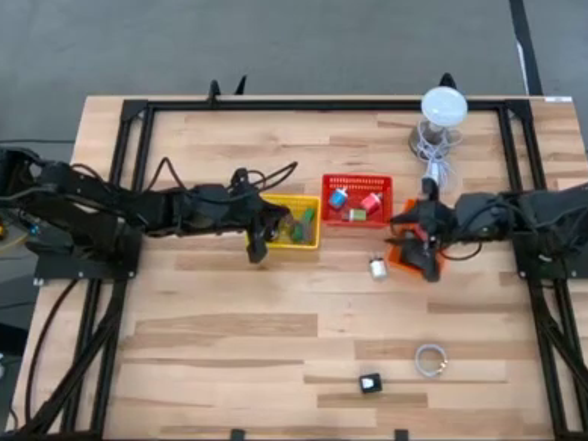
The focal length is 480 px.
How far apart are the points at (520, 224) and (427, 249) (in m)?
0.16
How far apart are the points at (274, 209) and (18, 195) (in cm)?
43.1
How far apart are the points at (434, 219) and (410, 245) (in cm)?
8.8
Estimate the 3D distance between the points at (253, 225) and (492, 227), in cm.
41.9
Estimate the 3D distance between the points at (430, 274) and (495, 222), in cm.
14.1
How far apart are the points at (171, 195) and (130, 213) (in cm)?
8.8
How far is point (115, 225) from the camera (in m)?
0.93
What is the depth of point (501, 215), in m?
0.74
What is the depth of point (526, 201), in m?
0.78
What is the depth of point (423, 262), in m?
0.81
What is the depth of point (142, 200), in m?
0.81
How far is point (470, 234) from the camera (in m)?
0.80
